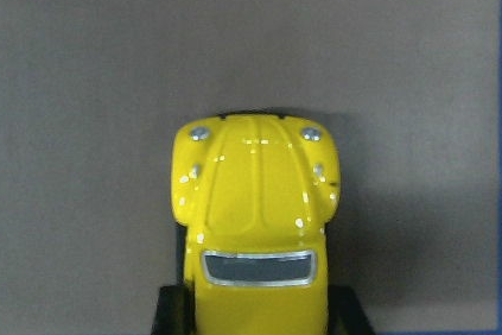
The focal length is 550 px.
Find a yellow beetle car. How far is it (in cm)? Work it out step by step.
Location: (254, 175)
Edge pixels: (184, 257), (325, 257)
Apparent size = 325 - 184 = 141 px
True size ~ 3.7 cm
Depth = focal length * true size / apparent size = 550 * 3.7 / 141 = 14.4 cm
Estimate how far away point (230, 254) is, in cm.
13.9
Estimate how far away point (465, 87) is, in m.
0.172
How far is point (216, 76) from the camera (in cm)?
17.2
